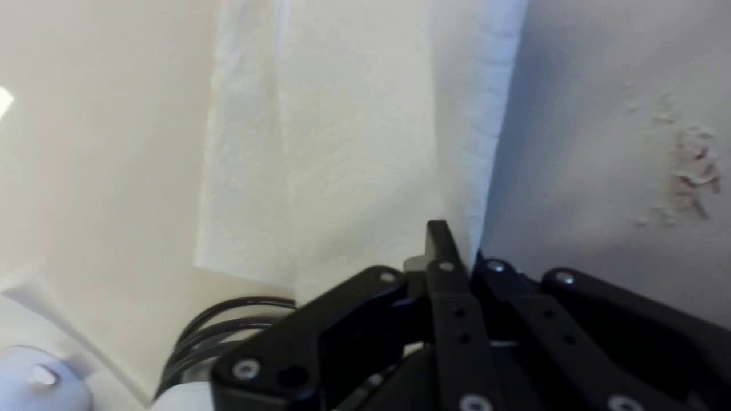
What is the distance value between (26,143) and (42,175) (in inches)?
0.70

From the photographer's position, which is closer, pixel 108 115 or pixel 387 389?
pixel 387 389

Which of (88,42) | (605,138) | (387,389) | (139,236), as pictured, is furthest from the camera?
(139,236)

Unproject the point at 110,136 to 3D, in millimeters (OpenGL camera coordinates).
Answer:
(-127, 35, -207)

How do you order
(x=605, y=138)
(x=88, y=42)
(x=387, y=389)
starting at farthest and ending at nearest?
(x=88, y=42), (x=605, y=138), (x=387, y=389)

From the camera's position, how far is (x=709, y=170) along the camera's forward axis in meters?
0.166

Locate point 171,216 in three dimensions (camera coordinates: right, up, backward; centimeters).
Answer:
(-10.4, -0.5, -22.0)

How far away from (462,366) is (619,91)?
0.446 feet

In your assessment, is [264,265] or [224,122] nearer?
[224,122]

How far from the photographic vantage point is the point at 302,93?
0.180 m

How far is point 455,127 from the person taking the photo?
6.13 inches

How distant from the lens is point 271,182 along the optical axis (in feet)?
0.661

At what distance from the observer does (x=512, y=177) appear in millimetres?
181

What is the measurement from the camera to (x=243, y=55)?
0.586 feet

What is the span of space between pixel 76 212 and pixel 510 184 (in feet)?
0.744

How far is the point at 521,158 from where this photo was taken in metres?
0.177

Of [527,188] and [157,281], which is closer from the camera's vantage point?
[527,188]

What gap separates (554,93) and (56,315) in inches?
12.22

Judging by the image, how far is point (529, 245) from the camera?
0.192 m

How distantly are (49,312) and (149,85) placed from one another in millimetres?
175

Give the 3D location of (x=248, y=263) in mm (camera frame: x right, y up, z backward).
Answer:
(-64, -30, -223)

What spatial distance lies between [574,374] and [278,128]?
0.153 metres

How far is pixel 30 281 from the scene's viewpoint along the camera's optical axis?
25.7 cm
